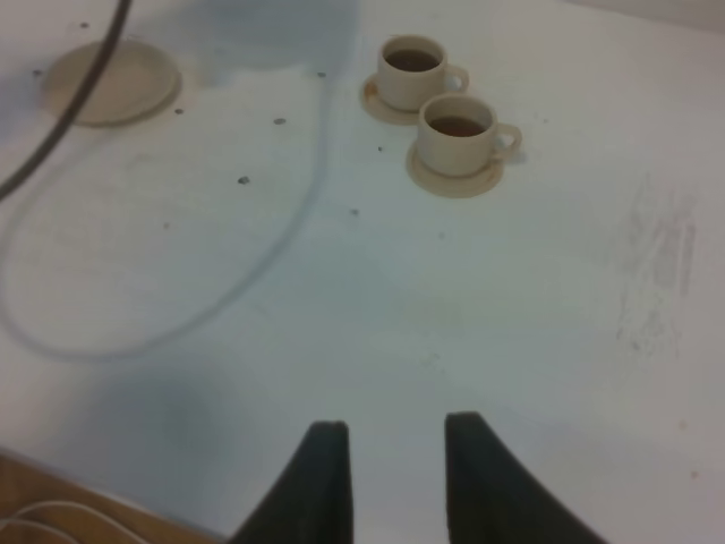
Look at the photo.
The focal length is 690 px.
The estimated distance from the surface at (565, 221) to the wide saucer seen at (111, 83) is 0.371 m.
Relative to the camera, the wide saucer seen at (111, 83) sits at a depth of 0.560 m.
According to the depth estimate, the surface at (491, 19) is 0.638 m from the camera.
